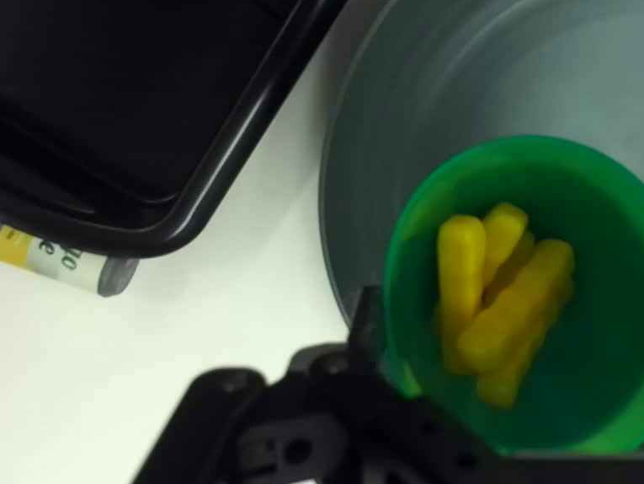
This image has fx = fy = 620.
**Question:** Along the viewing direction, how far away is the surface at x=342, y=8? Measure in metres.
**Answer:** 0.251

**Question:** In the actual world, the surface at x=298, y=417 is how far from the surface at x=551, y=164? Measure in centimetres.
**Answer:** 9.2

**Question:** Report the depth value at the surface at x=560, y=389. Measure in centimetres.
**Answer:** 16.6

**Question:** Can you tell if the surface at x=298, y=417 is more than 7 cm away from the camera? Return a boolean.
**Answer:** True

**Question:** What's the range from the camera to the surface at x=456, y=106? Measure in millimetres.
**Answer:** 257

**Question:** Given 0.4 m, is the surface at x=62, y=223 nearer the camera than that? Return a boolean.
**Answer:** True

